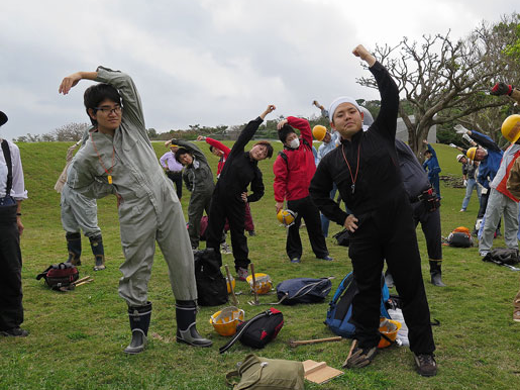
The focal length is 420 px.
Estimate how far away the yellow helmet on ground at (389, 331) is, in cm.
405.1
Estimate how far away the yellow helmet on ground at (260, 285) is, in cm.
599.2
